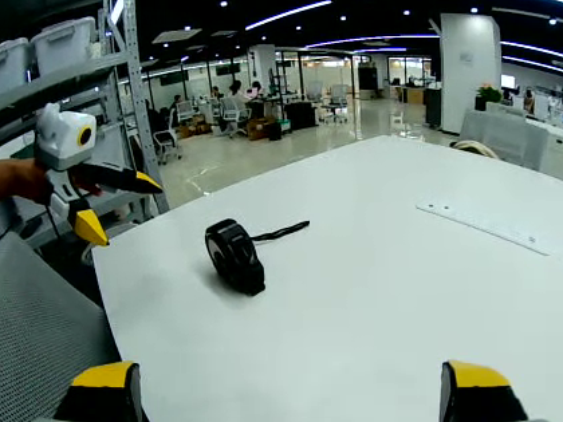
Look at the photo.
Of point x=452, y=90 and point x=203, y=42, the one nearer the lens is point x=452, y=90.
From where the picture was taken, point x=357, y=295 is about 1 foot away.
Point x=457, y=102 and point x=232, y=272 differ in depth, and the closer of them is point x=232, y=272.
In camera coordinates, point x=177, y=189 has a depth of 10 feet.
